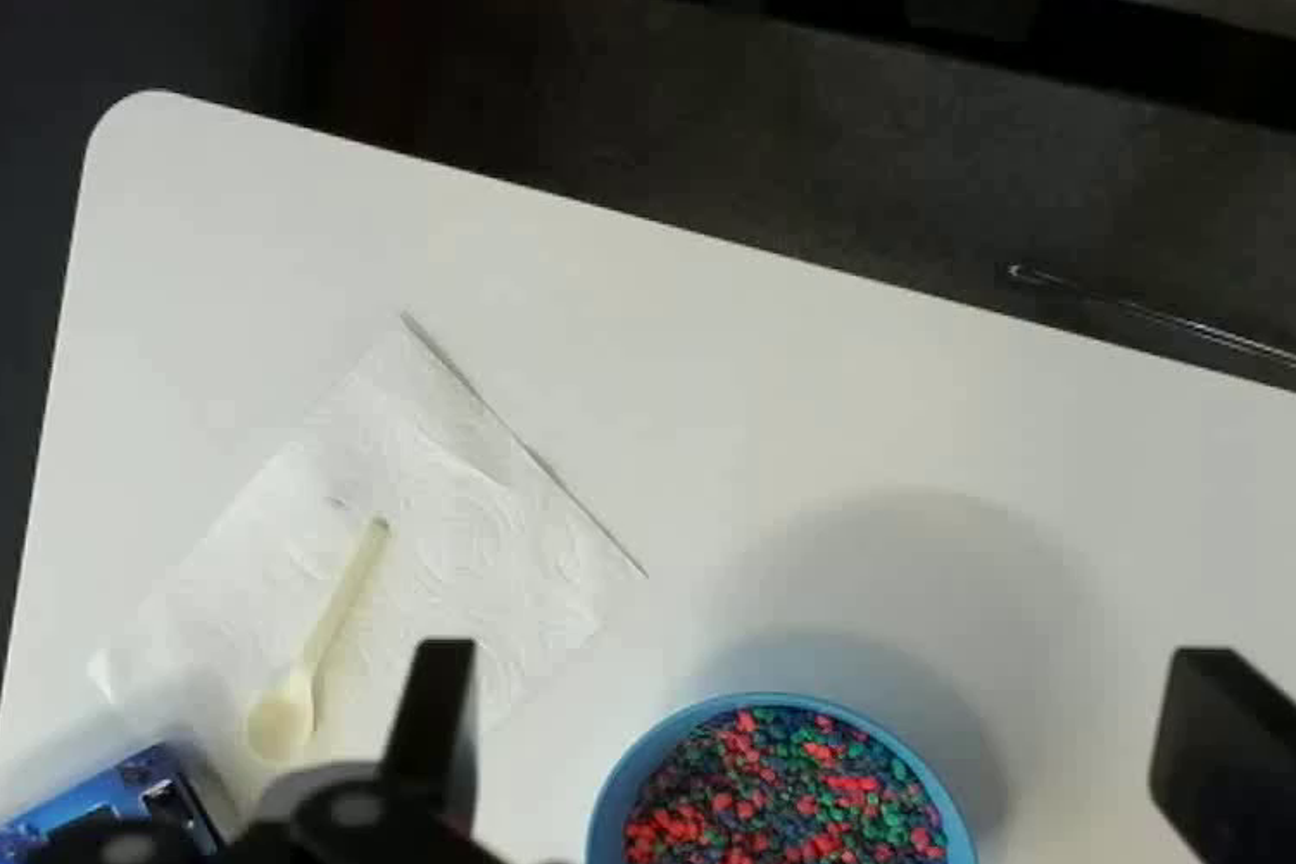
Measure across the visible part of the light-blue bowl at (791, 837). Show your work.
Actual span ≈ 17.0 cm
Edges: (588, 839), (965, 825)
Apparent span = √((965 − 588)² + (839 − 825)²) = 377 px
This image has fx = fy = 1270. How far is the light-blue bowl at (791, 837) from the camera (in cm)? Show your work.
Distance = focal length × actual span / apparent span = 1270 × 17.0 / 377 = 57.3 cm
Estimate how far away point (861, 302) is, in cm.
57.7
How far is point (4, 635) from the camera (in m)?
1.008
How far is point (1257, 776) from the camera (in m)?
0.137
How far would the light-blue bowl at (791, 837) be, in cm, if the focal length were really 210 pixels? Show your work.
Distance = focal length × actual span / apparent span = 210 × 17.0 / 377 = 9.5 cm
